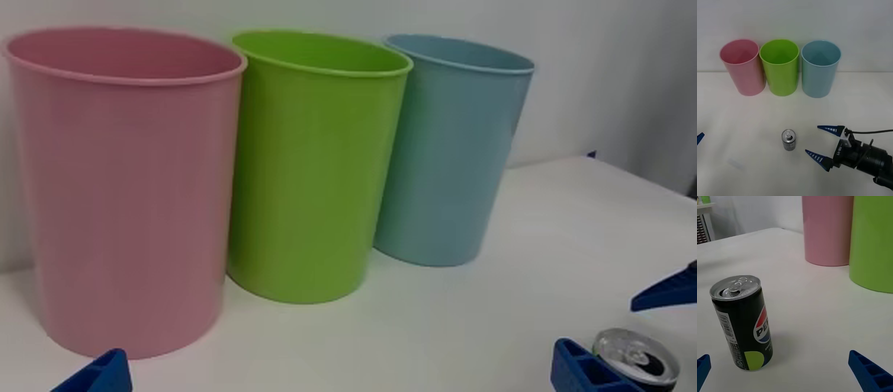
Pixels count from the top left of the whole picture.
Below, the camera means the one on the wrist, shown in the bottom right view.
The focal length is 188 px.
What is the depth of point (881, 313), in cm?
28.8
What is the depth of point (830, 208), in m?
0.385
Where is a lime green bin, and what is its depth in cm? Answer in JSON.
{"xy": [875, 218], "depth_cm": 28.9}
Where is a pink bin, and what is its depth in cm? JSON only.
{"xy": [828, 207], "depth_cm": 38.6}
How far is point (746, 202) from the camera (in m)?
1.136
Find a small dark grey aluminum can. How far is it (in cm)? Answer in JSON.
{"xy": [743, 324], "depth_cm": 18.6}
